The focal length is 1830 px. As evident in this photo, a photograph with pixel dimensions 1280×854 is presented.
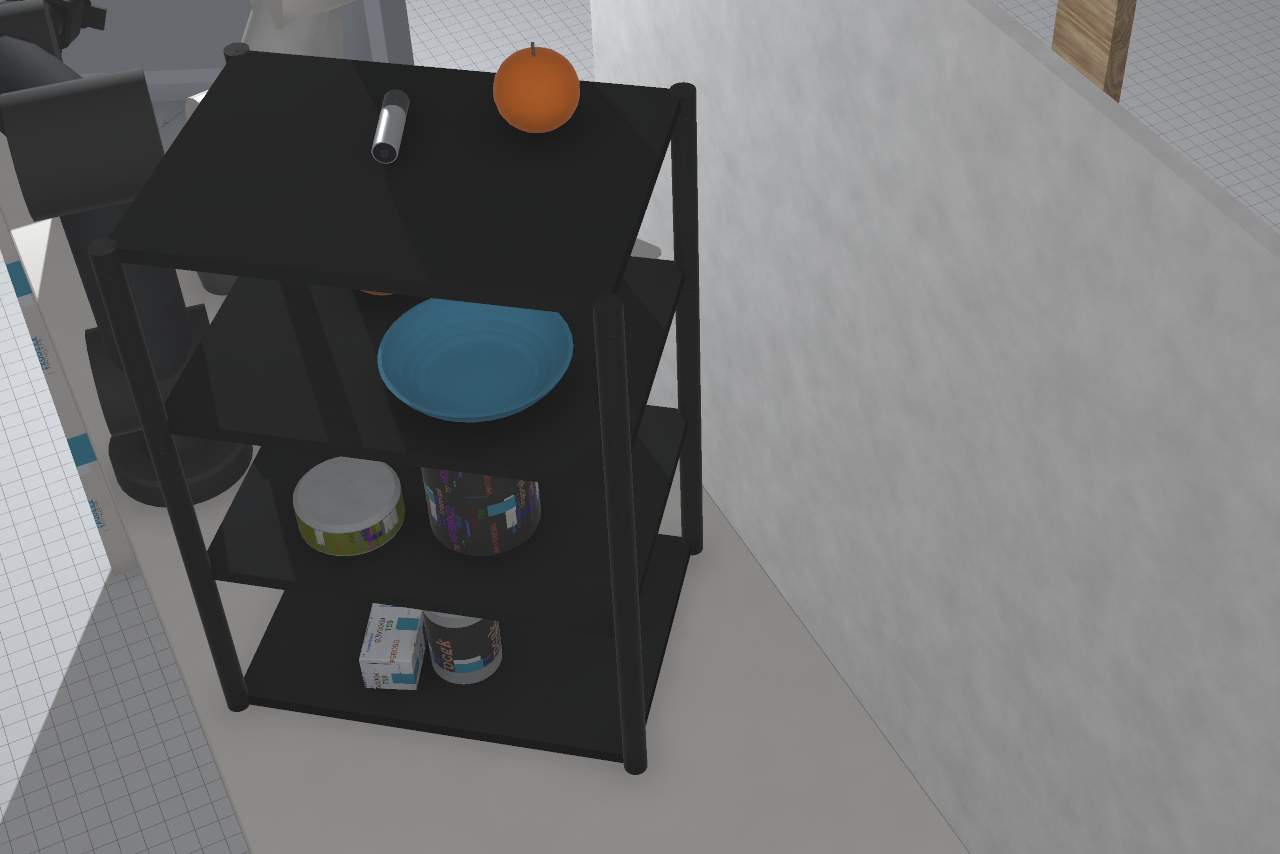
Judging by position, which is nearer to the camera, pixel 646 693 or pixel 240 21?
pixel 646 693

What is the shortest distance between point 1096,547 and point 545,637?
53.4 cm

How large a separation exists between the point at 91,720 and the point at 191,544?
1.42 meters

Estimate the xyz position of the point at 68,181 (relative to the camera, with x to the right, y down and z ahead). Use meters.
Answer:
(-0.435, -0.187, 1.397)

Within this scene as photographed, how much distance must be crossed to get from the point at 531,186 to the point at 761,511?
132.7cm

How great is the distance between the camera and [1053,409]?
5.613 ft

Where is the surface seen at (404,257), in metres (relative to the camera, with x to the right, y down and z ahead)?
(-0.154, -0.111, 1.197)

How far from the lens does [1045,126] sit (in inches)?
61.66

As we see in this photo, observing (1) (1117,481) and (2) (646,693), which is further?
(1) (1117,481)

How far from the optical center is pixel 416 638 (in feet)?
5.03

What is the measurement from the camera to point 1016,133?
63.46 inches

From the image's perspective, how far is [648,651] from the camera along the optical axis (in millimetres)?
1564

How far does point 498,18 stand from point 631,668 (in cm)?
292.2

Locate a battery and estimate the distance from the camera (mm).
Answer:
(390, 126), 1275 mm

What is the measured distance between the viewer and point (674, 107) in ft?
4.30

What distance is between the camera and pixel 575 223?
121.7 centimetres

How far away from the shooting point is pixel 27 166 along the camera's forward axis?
1.38 m
